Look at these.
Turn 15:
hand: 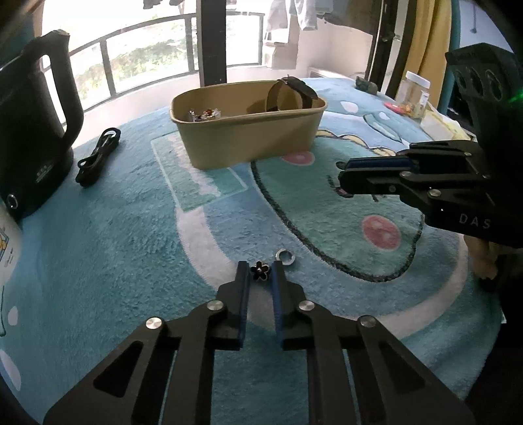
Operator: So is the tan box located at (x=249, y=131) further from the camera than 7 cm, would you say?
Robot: yes
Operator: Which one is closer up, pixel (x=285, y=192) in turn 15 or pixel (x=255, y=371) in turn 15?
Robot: pixel (x=255, y=371) in turn 15
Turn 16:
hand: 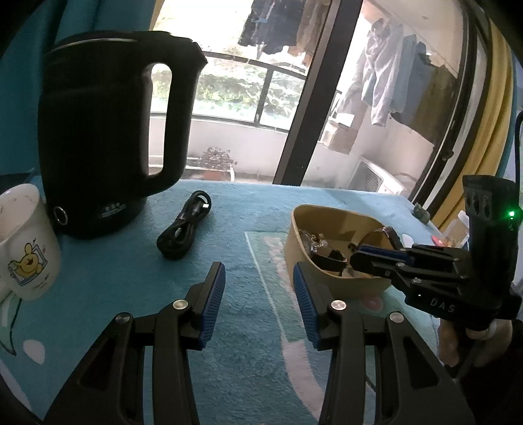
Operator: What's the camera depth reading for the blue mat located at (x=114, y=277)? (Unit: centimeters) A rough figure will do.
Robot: 15 cm
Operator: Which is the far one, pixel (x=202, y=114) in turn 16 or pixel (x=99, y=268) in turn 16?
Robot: pixel (x=202, y=114) in turn 16
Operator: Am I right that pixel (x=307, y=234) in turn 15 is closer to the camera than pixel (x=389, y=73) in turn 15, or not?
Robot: yes
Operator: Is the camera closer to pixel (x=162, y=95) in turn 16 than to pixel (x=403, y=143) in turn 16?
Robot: yes
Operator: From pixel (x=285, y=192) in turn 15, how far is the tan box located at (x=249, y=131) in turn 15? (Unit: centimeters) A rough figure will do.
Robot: 6 cm
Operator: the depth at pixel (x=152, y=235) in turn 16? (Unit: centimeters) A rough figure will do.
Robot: 21 cm
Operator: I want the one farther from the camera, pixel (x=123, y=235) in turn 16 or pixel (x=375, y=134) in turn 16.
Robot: pixel (x=375, y=134) in turn 16
